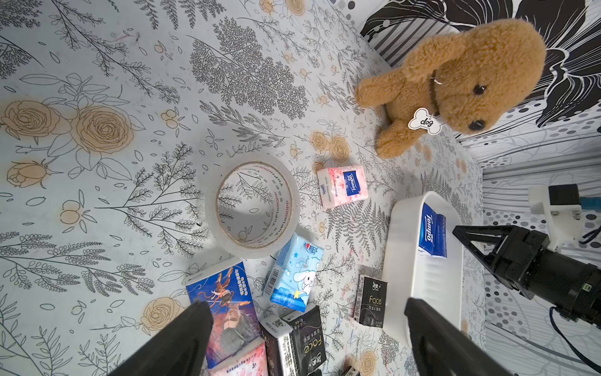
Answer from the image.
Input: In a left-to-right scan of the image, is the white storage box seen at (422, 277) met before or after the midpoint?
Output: After
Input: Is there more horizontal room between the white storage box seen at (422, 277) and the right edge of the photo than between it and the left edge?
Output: No
